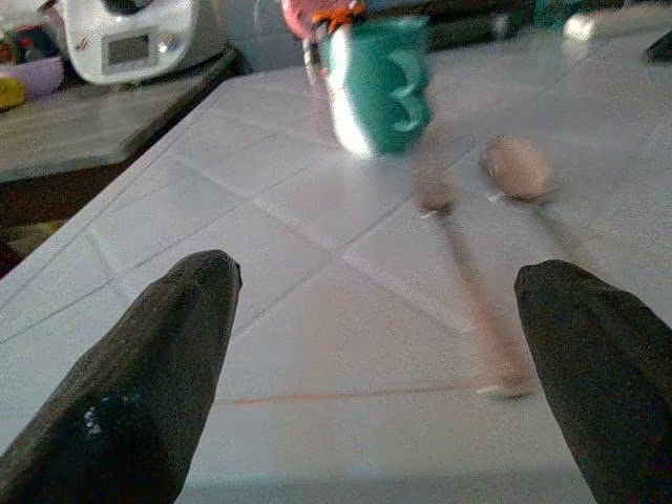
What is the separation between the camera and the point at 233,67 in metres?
1.02

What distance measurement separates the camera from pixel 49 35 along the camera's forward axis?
1029 millimetres

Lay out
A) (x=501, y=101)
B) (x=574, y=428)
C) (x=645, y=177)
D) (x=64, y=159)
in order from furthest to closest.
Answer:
1. (x=64, y=159)
2. (x=501, y=101)
3. (x=645, y=177)
4. (x=574, y=428)

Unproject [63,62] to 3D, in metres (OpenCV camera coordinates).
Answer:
(-0.633, -0.430, 0.992)

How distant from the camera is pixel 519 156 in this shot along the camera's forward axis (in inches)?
10.89

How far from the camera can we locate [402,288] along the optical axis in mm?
217

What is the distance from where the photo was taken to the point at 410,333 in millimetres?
192

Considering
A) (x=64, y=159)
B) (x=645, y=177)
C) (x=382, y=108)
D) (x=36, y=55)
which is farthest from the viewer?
(x=36, y=55)

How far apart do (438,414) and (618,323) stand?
100mm

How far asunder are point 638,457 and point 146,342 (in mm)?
75

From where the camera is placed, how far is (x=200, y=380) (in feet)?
0.25

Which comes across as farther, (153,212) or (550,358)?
(153,212)

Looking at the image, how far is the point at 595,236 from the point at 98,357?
0.24m

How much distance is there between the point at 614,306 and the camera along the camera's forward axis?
73 mm

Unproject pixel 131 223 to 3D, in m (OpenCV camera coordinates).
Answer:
(-0.160, -0.019, 0.336)

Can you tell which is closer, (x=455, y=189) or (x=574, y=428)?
(x=574, y=428)

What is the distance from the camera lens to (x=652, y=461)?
6.1 cm

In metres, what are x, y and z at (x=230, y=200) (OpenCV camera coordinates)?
(-0.083, -0.038, 0.339)

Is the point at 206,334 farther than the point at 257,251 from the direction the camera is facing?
No

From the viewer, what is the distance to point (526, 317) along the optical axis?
99 mm

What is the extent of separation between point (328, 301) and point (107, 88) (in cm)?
88.6

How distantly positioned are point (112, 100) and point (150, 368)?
34.01 inches

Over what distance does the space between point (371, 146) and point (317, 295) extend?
0.529 feet
